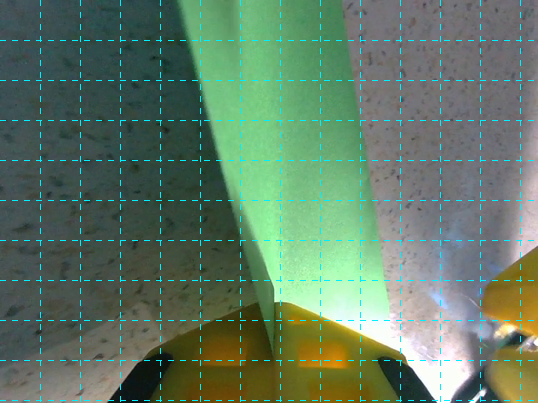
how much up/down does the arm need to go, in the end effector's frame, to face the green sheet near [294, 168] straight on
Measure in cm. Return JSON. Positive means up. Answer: {"up_cm": 3.1}
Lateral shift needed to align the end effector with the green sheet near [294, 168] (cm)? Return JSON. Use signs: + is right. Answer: {"right_cm": 0.7}
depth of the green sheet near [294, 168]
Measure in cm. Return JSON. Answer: {"answer_cm": 11.4}
